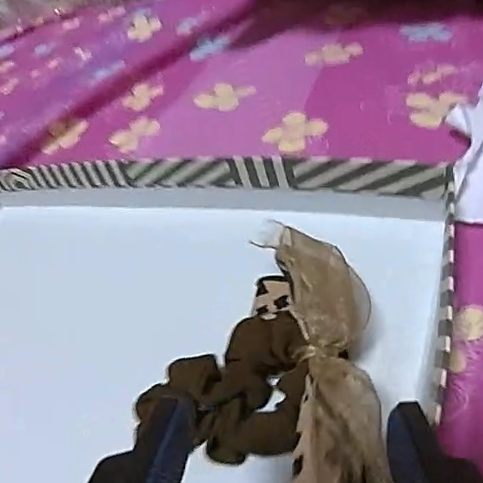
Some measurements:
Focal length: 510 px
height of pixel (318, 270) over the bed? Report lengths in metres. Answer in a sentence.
Its height is 0.035 metres.

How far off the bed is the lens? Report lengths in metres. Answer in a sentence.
The camera is at 0.188 metres.

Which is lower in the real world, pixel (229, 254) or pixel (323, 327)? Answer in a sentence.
It's pixel (229, 254).

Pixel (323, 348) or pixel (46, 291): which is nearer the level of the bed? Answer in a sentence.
Pixel (46, 291) is lower.

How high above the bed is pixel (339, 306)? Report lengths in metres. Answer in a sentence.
Its height is 0.032 metres.

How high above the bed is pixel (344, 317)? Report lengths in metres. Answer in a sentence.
Its height is 0.031 metres.

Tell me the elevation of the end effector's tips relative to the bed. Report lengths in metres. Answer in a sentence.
The drop is 0.067 metres.

